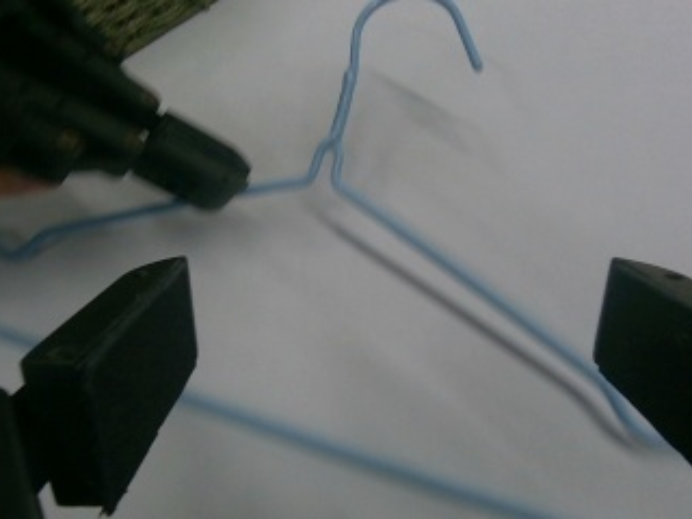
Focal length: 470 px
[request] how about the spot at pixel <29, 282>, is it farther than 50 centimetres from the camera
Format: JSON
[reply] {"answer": false}
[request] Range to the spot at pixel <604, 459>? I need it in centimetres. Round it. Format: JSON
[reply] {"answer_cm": 16}
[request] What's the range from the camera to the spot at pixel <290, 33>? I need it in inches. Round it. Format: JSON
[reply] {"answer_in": 11}
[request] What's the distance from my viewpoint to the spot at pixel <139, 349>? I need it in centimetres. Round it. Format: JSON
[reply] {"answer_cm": 7}
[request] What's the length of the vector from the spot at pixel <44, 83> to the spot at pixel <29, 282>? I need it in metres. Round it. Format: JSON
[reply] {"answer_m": 0.10}
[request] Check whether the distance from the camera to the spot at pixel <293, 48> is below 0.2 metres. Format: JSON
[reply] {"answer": false}
